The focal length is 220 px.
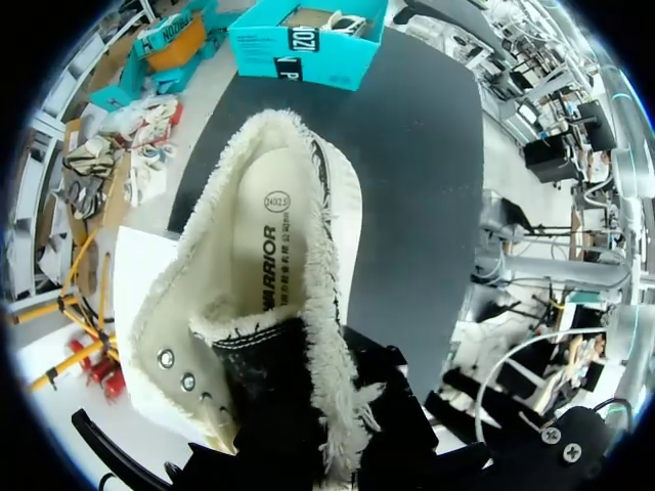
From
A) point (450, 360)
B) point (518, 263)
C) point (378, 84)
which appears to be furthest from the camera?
point (450, 360)

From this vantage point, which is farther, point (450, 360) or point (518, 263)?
point (450, 360)

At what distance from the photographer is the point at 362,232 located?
40.8cm

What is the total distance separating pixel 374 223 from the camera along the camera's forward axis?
1.346 ft

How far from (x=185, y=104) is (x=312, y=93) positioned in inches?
12.19

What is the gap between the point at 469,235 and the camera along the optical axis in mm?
453

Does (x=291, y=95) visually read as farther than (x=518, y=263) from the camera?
No

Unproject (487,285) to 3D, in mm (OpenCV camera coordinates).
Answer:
(884, 198, 1009)

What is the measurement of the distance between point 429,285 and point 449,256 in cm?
8.5

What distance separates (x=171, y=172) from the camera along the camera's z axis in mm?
343

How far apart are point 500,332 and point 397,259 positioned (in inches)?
73.78

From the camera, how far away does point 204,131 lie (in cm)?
34.5

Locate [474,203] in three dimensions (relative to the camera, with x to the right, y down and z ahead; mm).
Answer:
(353, -122, 453)

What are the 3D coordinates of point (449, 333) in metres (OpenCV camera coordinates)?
(0.290, 0.206, 0.459)

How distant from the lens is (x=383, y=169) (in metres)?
0.41

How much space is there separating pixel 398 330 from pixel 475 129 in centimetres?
59.1

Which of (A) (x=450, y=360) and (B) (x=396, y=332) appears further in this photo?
(A) (x=450, y=360)

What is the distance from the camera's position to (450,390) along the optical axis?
1308 millimetres

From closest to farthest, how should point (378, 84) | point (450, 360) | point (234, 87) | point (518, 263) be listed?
point (234, 87), point (378, 84), point (518, 263), point (450, 360)

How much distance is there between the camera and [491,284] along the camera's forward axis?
100.6cm

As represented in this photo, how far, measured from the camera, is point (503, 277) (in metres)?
0.98

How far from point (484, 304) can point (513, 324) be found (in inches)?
42.26

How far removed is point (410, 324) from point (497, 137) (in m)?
1.98
